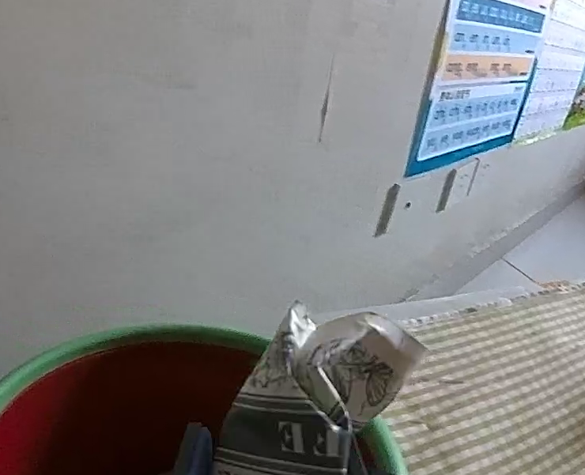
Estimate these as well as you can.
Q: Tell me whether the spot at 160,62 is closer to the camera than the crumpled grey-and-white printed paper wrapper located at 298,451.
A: No.
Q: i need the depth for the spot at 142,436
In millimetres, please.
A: 328
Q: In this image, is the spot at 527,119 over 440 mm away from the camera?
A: Yes.
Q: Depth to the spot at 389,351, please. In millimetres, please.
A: 112
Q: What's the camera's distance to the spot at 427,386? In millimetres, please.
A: 314
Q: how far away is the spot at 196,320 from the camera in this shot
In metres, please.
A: 0.532
